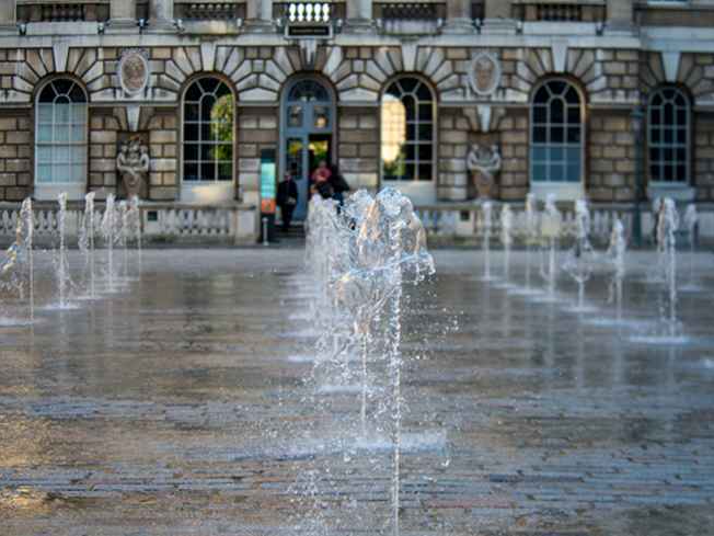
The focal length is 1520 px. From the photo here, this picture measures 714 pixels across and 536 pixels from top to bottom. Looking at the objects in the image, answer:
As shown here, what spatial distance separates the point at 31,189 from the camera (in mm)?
40090

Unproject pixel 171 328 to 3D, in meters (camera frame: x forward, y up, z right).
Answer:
(17.09, -0.68, -2.09)

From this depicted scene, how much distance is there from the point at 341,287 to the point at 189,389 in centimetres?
195

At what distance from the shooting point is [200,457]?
9.13 meters

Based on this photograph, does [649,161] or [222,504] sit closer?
[222,504]

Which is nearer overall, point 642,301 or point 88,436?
point 88,436

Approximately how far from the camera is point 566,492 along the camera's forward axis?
828 centimetres

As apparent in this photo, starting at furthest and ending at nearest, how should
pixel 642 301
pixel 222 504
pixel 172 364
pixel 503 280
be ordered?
1. pixel 503 280
2. pixel 642 301
3. pixel 172 364
4. pixel 222 504

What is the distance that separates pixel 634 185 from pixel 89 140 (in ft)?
46.9

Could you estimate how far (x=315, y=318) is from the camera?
17790 millimetres

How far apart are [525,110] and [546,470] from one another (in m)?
31.2

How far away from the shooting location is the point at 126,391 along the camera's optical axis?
38.9 feet

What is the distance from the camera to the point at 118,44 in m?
39.5

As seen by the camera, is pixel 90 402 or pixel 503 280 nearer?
pixel 90 402

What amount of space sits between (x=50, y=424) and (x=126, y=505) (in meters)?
2.56

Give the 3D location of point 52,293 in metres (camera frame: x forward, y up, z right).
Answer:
(22.38, -0.37, -4.48)

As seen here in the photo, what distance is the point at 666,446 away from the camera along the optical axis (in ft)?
31.8

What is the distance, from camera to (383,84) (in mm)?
39432

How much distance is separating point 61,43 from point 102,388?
29.0 meters

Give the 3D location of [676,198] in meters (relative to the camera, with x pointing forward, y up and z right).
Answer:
(40.82, 1.86, 8.61)

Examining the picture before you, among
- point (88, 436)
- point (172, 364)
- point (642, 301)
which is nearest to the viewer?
point (88, 436)

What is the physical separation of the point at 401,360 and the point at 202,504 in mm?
6631

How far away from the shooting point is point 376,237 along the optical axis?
10.0 m
